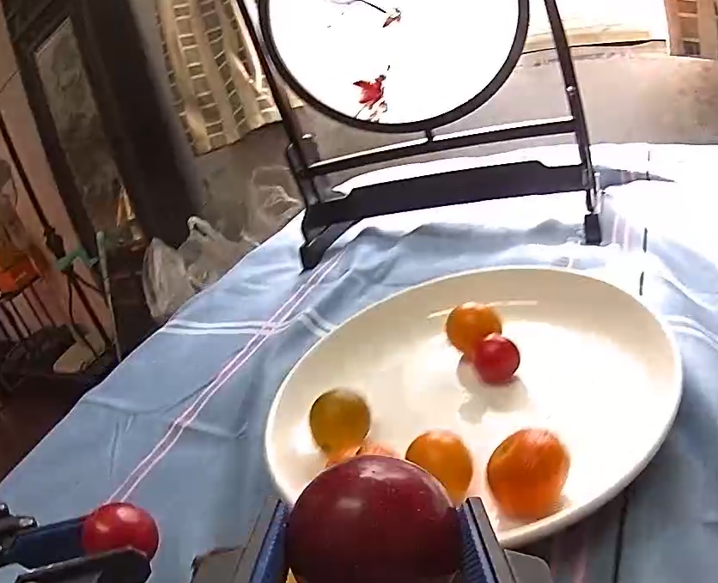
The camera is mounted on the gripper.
From this vantage point, how far off is the plate at (630, 327)?
=> 307 millimeters
How far away from the viewer does the point at (179, 41) sit?
=> 1229 millimeters
Depth to the dark red plum at (373, 537), please.
=> 104 millimeters
Quick sanity check: the point at (620, 376) more than 600 millimeters out from the camera?
=> no
